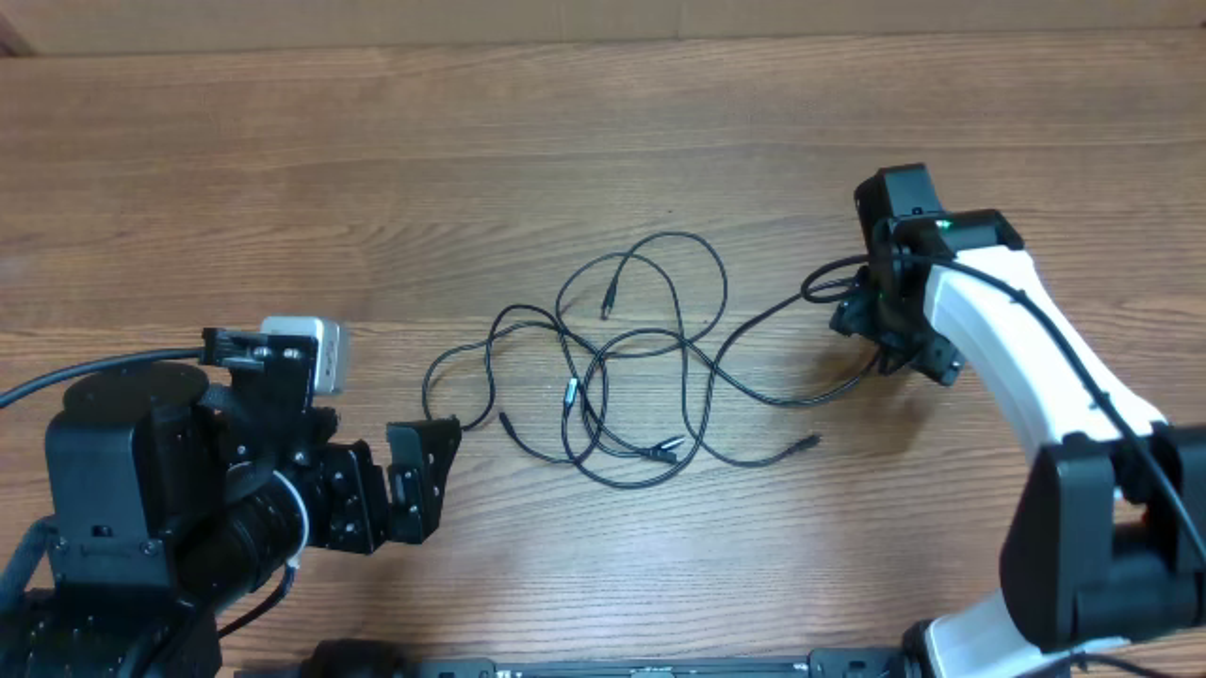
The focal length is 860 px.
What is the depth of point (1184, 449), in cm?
43.7
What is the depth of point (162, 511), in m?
0.364
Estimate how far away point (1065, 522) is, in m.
0.437
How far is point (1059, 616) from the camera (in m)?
0.449
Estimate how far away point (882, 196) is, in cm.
70.0
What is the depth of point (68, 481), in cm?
34.4
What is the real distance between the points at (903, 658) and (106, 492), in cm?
60.4
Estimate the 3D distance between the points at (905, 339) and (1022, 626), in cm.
30.0
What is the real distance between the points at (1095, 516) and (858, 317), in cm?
37.1
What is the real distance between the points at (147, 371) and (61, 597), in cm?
10.1
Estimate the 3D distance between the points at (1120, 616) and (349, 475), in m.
0.413
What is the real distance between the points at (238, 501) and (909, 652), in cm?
54.4
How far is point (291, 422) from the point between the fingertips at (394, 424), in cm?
8.5
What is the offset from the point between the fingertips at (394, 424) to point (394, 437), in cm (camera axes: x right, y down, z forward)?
2.2, -0.2, -9.2
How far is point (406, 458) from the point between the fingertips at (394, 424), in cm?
9.6
